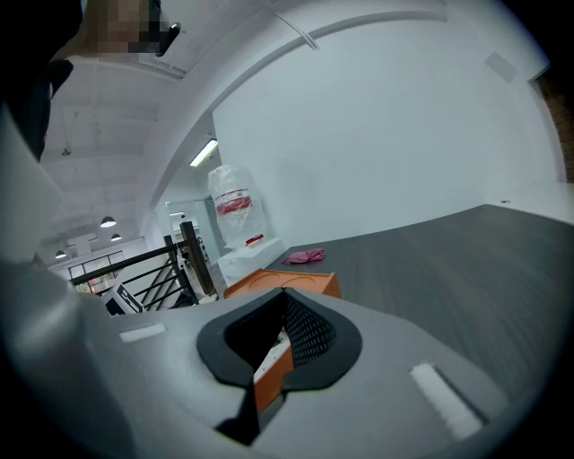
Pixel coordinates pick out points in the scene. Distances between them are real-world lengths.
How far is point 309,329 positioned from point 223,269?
28.98 inches

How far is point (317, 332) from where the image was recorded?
64 mm

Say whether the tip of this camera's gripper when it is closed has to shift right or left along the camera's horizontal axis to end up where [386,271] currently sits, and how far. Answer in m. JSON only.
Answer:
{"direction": "right", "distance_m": 0.268}

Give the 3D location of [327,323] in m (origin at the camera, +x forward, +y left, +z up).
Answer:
(0.060, -0.021, -0.052)

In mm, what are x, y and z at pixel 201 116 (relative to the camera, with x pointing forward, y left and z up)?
(948, 802, 1004)

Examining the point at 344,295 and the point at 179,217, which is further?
the point at 179,217

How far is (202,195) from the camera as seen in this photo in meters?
3.873

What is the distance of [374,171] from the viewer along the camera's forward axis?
0.545 metres

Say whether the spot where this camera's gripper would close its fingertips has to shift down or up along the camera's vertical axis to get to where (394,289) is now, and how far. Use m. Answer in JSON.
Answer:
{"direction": "down", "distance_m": 0.089}

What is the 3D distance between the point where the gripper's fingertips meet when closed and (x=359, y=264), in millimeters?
378

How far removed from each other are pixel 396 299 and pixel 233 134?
1.204 m

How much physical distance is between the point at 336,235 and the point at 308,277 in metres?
0.472

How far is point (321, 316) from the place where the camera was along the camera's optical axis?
0.065m

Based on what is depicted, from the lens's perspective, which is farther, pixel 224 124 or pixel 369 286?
pixel 224 124

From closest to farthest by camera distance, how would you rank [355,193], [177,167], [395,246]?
1. [395,246]
2. [355,193]
3. [177,167]

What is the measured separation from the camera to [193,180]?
12.123 ft

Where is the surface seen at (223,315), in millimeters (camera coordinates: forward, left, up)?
(62, 35, -50)

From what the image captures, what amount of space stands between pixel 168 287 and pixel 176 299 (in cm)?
32.3

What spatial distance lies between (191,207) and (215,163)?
1.801 metres

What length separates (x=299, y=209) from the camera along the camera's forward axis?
0.761 meters

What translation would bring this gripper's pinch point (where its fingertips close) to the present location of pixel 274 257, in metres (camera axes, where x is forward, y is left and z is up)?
(0.596, 0.057, -0.129)

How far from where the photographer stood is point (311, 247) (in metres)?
0.706

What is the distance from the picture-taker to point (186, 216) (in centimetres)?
370.3

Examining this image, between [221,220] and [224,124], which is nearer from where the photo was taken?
[221,220]

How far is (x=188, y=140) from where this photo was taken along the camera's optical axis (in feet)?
3.944

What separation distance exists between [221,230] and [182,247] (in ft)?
4.704

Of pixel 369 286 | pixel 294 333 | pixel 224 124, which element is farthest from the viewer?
pixel 224 124
